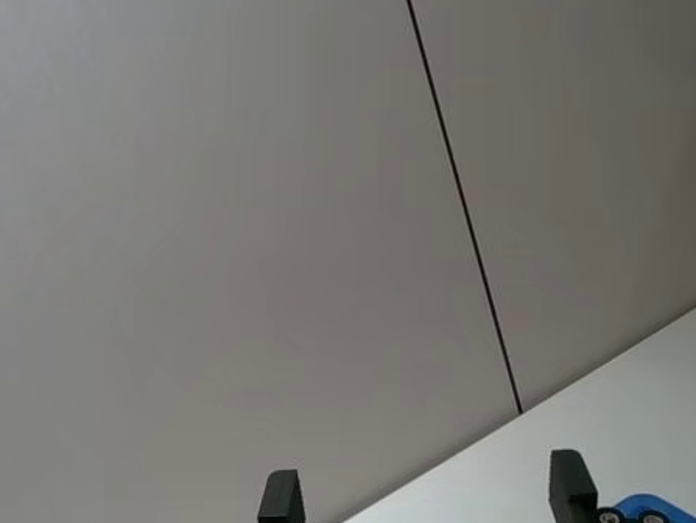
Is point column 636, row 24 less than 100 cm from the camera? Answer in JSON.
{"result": true}
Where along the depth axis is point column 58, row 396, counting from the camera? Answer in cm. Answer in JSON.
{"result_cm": 43.9}
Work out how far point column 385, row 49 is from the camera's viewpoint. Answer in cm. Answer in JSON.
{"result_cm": 49.7}
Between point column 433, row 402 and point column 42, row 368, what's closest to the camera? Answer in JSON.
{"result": "point column 42, row 368"}
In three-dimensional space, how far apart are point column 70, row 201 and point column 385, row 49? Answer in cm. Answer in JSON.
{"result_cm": 26.1}
